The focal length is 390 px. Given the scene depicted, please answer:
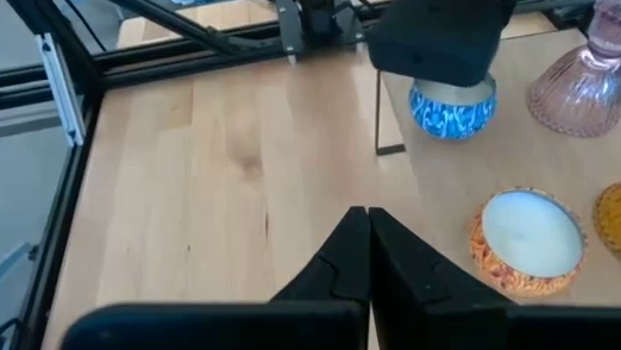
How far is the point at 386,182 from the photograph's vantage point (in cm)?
45.4

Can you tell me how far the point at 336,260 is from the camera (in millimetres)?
73

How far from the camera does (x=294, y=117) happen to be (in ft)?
1.739

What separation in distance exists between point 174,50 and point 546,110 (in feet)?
1.763

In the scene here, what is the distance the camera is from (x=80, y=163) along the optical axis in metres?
0.530

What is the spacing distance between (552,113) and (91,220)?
0.498 meters

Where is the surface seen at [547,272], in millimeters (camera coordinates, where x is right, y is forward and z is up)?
(127, 200, -52)

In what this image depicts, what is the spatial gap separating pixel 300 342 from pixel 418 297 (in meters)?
0.033

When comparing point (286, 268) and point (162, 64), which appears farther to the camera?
point (162, 64)

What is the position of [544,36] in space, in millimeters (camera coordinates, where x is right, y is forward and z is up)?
(224, 350, 133)

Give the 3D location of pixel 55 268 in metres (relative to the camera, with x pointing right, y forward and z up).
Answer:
(-0.283, 0.450, -0.104)

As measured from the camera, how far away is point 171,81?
60.4 cm

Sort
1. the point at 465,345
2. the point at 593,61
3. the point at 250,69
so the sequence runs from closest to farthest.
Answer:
the point at 465,345, the point at 593,61, the point at 250,69

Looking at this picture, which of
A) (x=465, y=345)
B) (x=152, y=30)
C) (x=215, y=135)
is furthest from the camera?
(x=152, y=30)

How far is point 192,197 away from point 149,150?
107 millimetres

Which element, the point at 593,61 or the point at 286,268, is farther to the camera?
the point at 286,268

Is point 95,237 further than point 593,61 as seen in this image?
Yes

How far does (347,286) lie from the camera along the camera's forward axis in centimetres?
6.4

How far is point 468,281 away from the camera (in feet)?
0.215

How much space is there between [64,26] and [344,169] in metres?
0.421

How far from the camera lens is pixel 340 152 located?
48.6 centimetres

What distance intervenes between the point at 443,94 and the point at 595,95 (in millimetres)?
116

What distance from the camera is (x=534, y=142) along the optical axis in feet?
0.942
